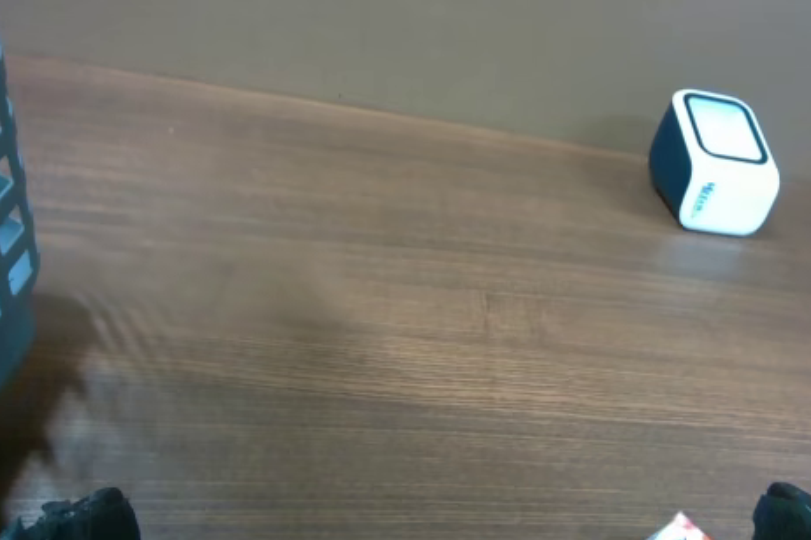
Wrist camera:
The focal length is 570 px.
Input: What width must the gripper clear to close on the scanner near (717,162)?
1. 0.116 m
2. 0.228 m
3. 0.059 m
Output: 1. 0.116 m
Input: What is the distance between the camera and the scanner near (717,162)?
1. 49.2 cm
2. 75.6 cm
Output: 1. 49.2 cm
